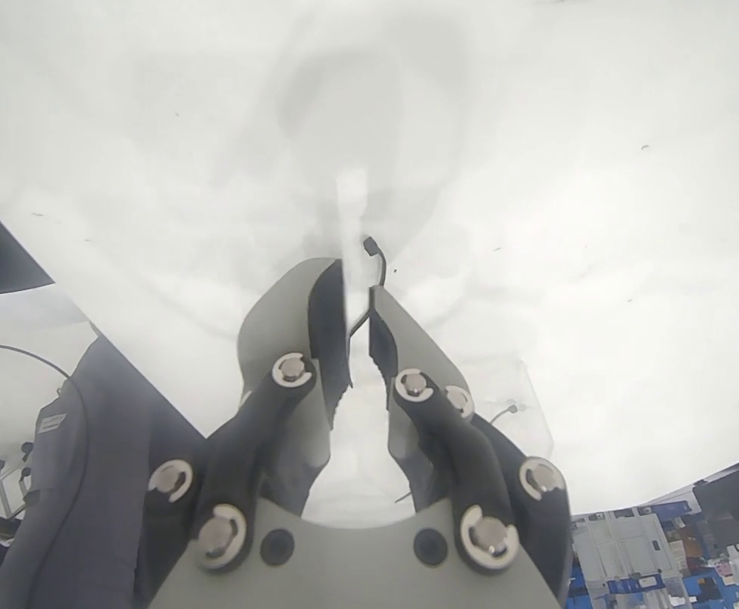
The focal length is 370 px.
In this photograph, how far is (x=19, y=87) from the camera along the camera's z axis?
0.079 m

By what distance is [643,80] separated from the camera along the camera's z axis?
89 mm

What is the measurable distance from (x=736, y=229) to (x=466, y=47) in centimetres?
13.1

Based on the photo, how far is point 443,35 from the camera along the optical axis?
0.079m

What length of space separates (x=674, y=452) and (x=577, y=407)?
23.1 centimetres

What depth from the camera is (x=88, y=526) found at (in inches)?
19.36

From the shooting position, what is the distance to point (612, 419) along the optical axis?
280 mm

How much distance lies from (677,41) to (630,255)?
0.078 m

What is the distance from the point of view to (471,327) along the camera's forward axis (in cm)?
17.0

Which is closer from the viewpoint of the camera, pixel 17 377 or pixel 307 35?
pixel 307 35

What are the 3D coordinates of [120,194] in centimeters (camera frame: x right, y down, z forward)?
(-7.5, -3.3, 10.5)

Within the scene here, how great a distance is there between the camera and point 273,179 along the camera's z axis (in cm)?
10.5

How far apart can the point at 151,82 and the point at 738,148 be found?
16.9 cm

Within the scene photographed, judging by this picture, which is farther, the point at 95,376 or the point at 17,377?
the point at 17,377

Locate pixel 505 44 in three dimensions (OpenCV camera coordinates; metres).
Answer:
(0.032, -0.061, 0.081)

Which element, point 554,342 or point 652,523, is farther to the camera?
point 652,523

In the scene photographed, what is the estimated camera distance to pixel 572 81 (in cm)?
8.9

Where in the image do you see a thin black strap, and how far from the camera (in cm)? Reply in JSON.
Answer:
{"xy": [371, 245], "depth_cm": 12.5}
